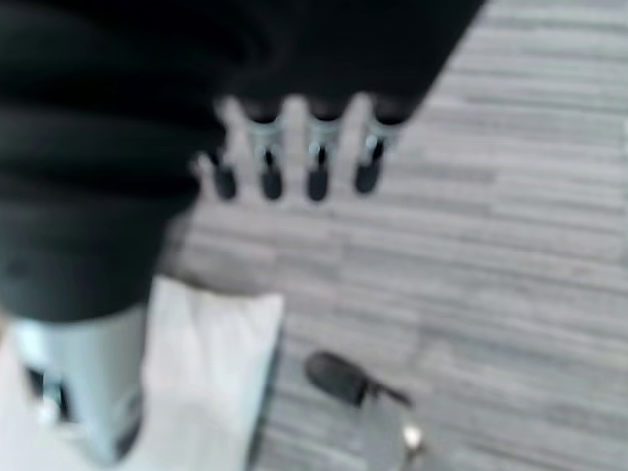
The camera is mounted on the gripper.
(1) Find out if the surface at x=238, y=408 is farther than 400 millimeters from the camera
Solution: yes
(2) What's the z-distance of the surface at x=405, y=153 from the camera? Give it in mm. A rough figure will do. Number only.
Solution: 686
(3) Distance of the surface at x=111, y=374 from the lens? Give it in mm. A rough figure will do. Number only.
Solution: 135
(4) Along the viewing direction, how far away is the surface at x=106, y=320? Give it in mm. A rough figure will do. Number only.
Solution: 121
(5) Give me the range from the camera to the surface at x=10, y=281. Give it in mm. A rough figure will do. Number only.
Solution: 84
